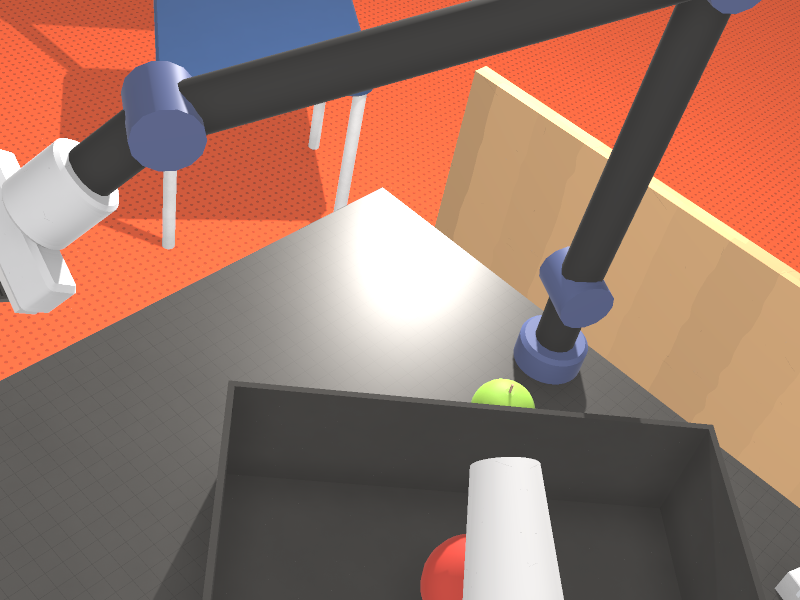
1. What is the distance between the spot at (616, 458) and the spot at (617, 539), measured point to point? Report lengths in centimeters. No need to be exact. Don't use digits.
Eight centimetres
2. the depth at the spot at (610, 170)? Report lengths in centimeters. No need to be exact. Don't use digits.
Eighty-seven centimetres
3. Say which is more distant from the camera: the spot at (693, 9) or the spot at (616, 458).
The spot at (616, 458)
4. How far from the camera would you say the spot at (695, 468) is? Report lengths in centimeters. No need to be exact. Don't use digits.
Eighty-eight centimetres
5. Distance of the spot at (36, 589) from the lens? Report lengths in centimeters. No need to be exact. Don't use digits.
Seventy-nine centimetres
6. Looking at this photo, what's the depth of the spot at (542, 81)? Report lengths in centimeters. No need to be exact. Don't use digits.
Three hundred twelve centimetres
